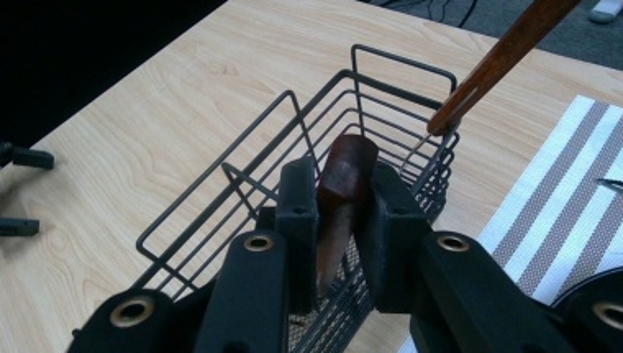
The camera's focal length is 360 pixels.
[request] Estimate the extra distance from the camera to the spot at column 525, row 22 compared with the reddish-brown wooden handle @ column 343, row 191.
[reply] Something like 4.2 centimetres.
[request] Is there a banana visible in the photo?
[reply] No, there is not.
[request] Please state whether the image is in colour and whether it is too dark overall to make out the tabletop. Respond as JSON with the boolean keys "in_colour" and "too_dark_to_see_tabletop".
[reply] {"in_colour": true, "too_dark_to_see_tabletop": false}
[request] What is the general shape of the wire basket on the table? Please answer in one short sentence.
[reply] The basket is a long rectangular shape with an open top.
